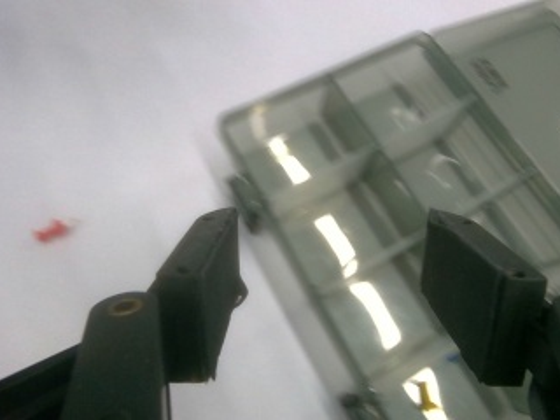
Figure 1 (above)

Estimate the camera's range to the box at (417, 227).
approx. 0.190 m
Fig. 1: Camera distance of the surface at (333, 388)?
approx. 0.187 m
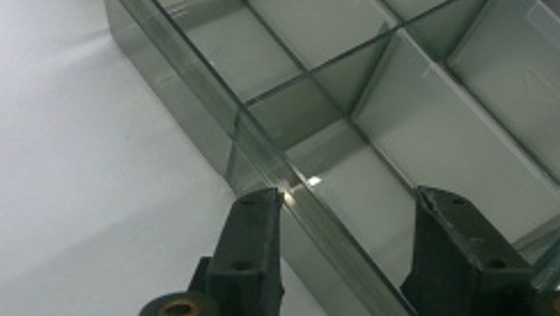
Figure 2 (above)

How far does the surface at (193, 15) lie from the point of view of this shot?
approx. 0.170 m
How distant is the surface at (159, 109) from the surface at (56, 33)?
approx. 0.040 m
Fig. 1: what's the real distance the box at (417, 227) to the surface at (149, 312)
approx. 0.155 m
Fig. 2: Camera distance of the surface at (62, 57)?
approx. 0.155 m
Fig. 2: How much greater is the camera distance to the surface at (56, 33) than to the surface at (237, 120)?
approx. 0.051 m
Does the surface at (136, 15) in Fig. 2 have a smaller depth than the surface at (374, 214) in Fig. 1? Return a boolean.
true
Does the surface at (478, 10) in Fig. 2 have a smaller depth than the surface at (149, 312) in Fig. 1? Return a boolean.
false
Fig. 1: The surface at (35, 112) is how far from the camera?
approx. 0.236 m
